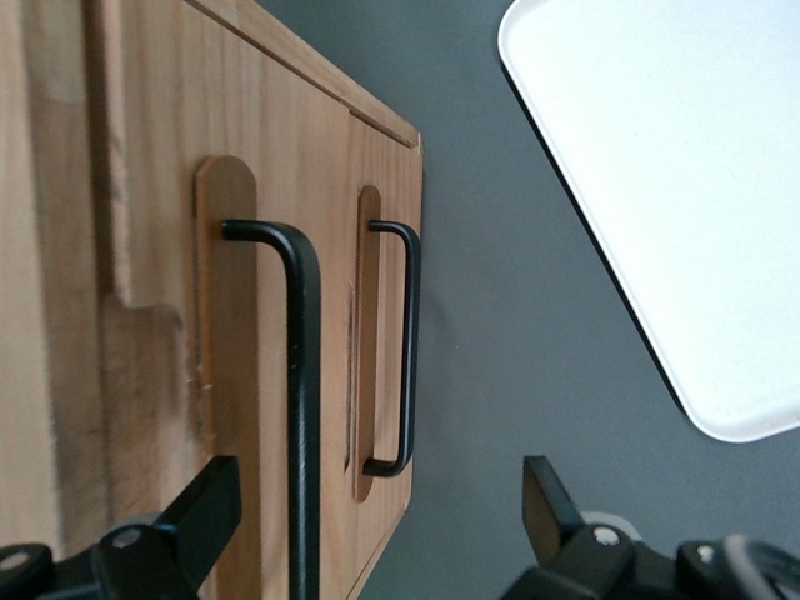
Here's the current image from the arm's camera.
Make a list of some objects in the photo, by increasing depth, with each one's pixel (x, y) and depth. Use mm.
1. wooden cabinet: [130, 359]; 137 mm
2. white tray: [673, 126]; 361 mm

